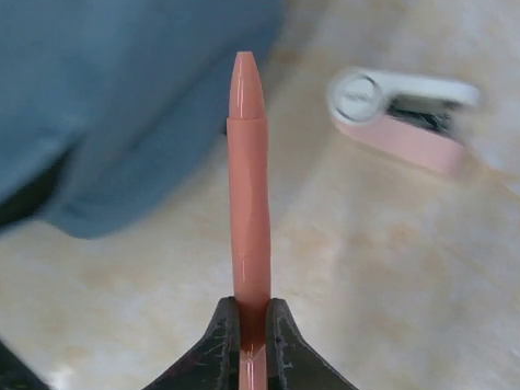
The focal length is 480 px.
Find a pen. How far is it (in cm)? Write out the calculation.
Pixel: (249, 194)
Edge pixels: (234, 277), (271, 276)
Size in pixels = sqrt((271 - 234)^2 + (277 - 276)^2) = 37 px
True size ≈ 1.0 cm
Distance from the camera = focal length * true size / size in pixels = 480 * 1.0 / 37 = 13.0 cm
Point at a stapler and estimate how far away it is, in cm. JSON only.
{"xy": [403, 113], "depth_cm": 21.8}
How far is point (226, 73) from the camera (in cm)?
22.1
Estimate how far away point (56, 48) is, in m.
0.200
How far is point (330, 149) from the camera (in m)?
0.250
